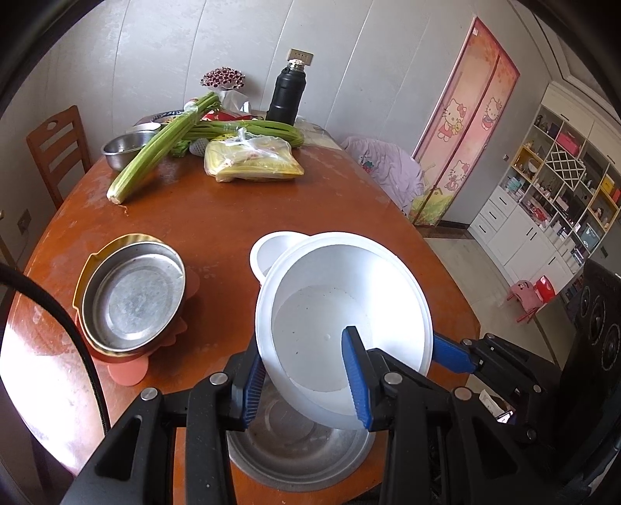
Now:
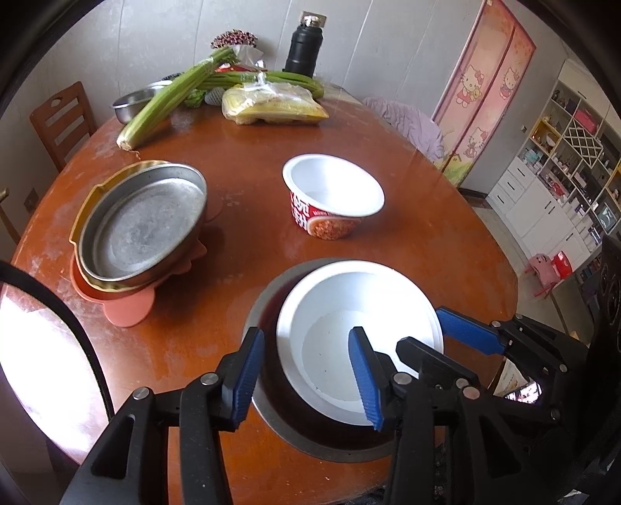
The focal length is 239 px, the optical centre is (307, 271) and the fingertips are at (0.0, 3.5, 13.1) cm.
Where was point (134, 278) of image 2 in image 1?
[131, 350]
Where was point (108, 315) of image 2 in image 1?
[111, 373]
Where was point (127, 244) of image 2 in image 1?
[122, 313]
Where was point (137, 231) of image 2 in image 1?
[130, 303]
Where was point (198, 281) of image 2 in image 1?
[181, 348]
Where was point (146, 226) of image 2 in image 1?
[137, 299]
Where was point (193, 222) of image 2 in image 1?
[175, 303]
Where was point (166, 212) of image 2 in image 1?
[153, 288]
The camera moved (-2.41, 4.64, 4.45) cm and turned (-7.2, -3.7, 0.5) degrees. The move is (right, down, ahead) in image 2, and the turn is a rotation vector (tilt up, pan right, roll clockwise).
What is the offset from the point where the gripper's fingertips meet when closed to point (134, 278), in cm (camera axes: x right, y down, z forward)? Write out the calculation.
Same point in image 1: (131, 350)
Lens distortion: too large to triangulate
Estimated depth ≈ 13.5 cm
Right of the camera ≈ -12.2 cm
Down from the camera ≈ 0.5 cm
From the fingertips = (right, down, depth) − fingertips = (-12.2, 0.5, 13.5) − (0.0, 3.5, 13.1) = (-12.2, -3.0, 0.4) cm
Would closing now pinch that exact spot? no
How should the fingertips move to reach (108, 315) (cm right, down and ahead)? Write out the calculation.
Same point in image 1: (111, 373)
Lens distortion: too large to triangulate
Estimated depth ≈ 13.0 cm
Right of the camera ≈ -14.9 cm
Down from the camera ≈ 3.2 cm
From the fingertips = (right, down, depth) − fingertips = (-14.9, 3.2, 13.0) − (0.0, 3.5, 13.1) = (-14.9, -0.3, -0.1) cm
Would closing now pinch that exact spot? no
